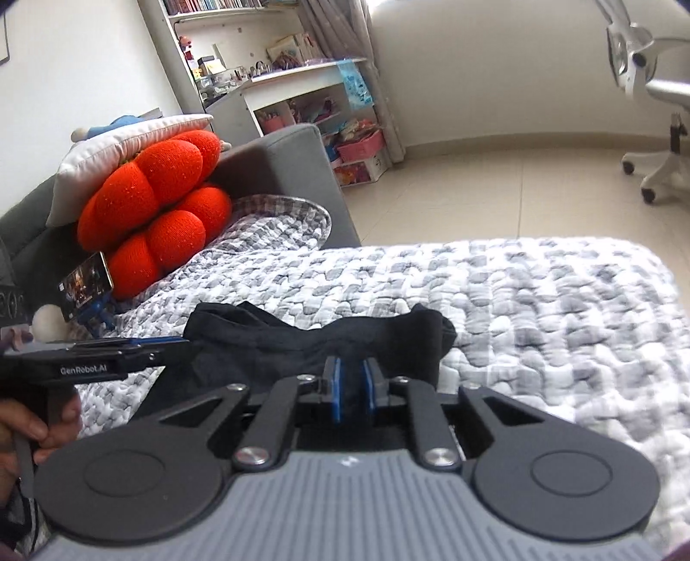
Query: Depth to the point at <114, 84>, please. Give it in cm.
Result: 84.4 cm
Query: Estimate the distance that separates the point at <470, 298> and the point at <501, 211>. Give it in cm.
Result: 106.7 cm
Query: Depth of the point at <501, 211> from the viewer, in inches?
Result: 43.5 in
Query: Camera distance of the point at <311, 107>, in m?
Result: 1.672 m
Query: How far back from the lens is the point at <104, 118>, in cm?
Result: 84.6 cm
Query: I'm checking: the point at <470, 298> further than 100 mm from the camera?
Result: Yes
